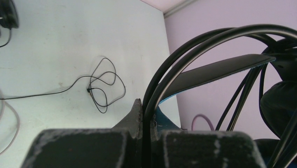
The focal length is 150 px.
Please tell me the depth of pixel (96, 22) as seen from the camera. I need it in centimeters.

It's 56.9 centimeters away.

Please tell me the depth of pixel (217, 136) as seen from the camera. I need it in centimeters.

It's 3.4 centimeters away.

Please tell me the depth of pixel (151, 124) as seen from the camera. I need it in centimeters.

It's 9.2 centimeters away.

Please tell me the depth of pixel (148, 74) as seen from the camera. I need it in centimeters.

It's 73.9 centimeters away.

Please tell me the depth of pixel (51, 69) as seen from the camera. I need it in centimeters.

It's 43.4 centimeters away.

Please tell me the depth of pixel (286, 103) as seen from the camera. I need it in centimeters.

It's 14.2 centimeters away.

